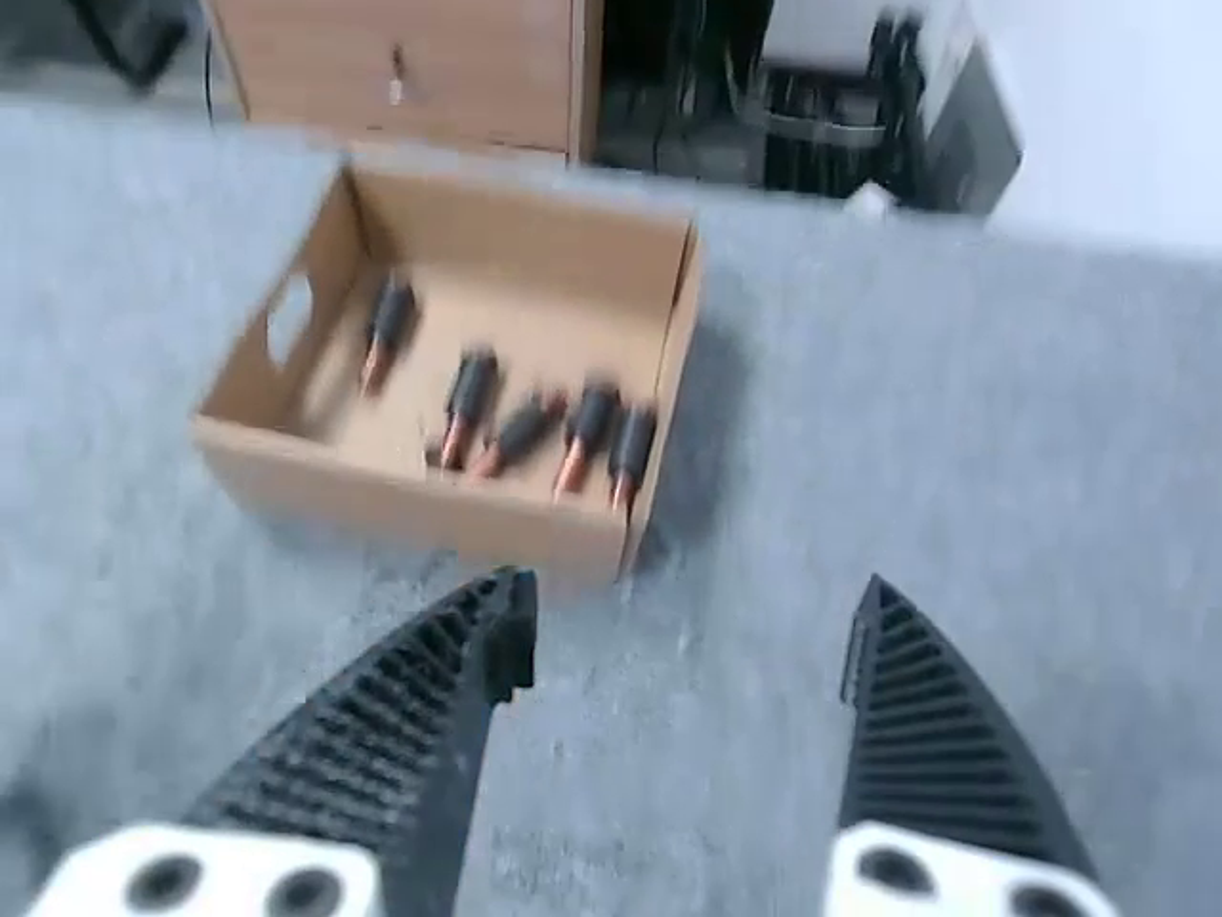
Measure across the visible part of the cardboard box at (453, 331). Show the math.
Actual size ≈ 18.2 cm
Endpoints: (406, 540), (488, 183)
Size in pixels = √((488 − 406)² + (540 − 183)²) = 366 px
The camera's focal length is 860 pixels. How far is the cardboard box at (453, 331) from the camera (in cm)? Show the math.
Distance = focal length × actual size ÷ size in pixels = 860 × 18.2 ÷ 366 = 42.8 cm
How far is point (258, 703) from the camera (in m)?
0.356
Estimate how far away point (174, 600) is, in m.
0.376
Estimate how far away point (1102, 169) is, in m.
0.767
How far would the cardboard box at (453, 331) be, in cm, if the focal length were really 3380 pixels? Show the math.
Distance = focal length × actual size ÷ size in pixels = 3380 × 18.2 ÷ 366 = 168.1 cm
